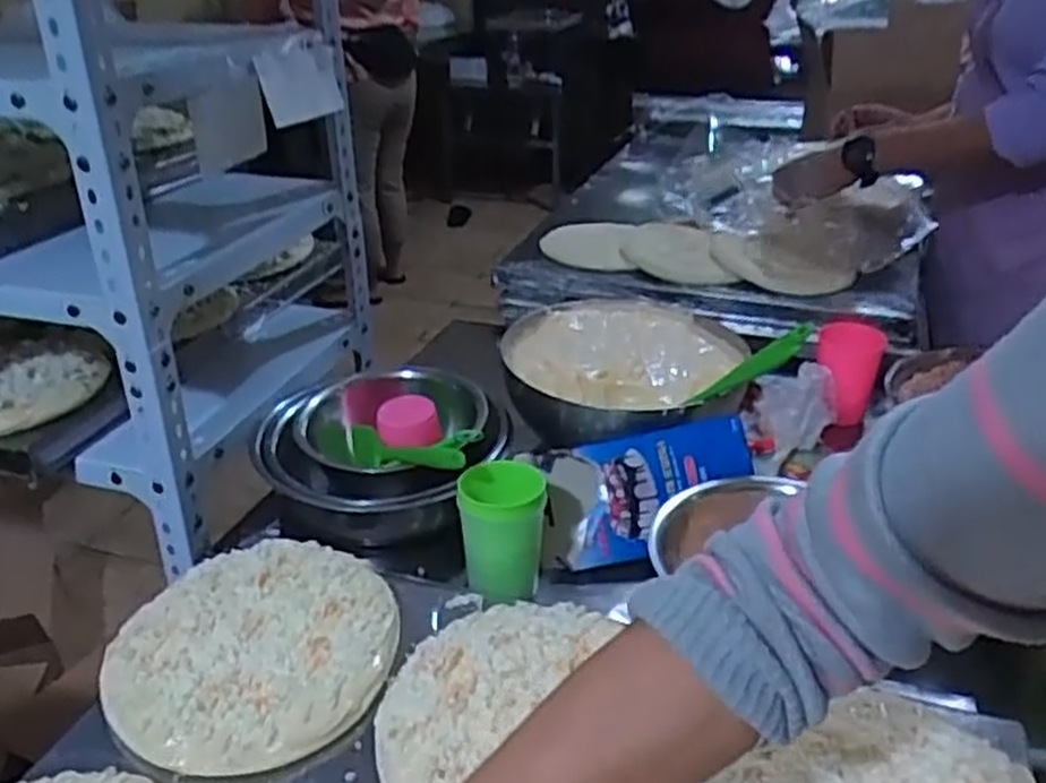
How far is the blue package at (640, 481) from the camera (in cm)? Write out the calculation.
Opposite edges: (550, 512), (754, 469)
True span ≈ 19.9 cm
Span in pixels = √((754 − 550)² + (512 − 469)²) = 208 px
Focal length ≈ 880 px
Distance from the camera = focal length × true span ÷ span in pixels = 880 × 19.9 ÷ 208 = 84.2 cm
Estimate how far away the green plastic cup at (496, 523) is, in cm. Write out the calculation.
Opposite edges: (501, 460), (501, 603)
True span ≈ 12.9 cm
Span in pixels = 603 − 460 = 143 px
Distance from the camera = focal length × true span ÷ span in pixels = 880 × 12.9 ÷ 143 = 79.4 cm
